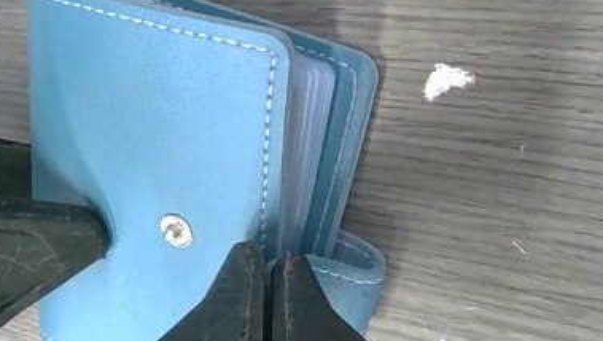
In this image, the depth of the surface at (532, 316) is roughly 147 millimeters.
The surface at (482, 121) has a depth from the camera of 136 millimeters.
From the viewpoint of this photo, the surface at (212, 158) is 143 millimeters away.
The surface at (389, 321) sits 164 millimeters from the camera.
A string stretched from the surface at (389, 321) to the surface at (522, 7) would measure 78 millimeters.
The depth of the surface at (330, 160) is 148 millimeters.
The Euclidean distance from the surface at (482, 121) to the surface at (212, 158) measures 55 millimeters.
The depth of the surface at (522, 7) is 125 millimeters.
